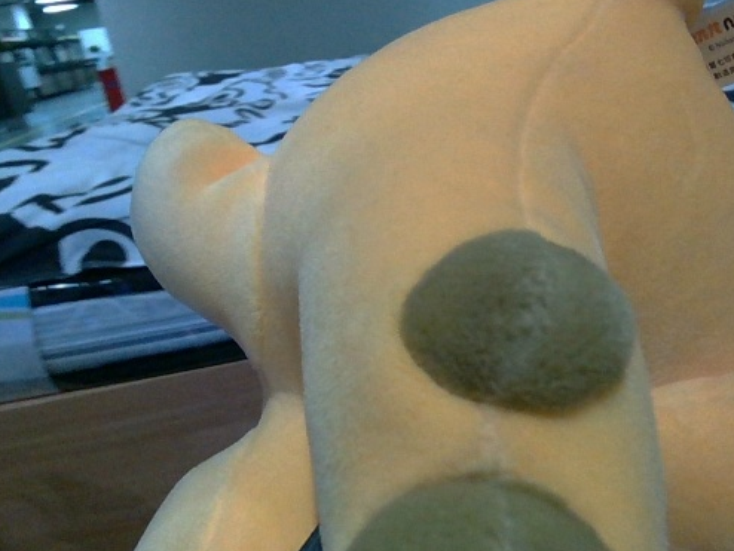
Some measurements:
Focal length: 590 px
Operator: what is distance of the spot at (468, 39) to the camera
A rough figure will do.
Robot: About 11 cm.
Operator: Could you figure out which of the spot at (394, 505) and the spot at (684, 550) is farther away?
Robot: The spot at (684, 550).
Operator: What distance separates the spot at (394, 505) from the orange-yellow plush toy near (513, 262)? A rough figure will do.
Robot: About 3 cm.
Operator: From where the camera is, is the orange-yellow plush toy near (513, 262) the more distant one compared to the spot at (707, 511)? Yes or no?
Robot: No.
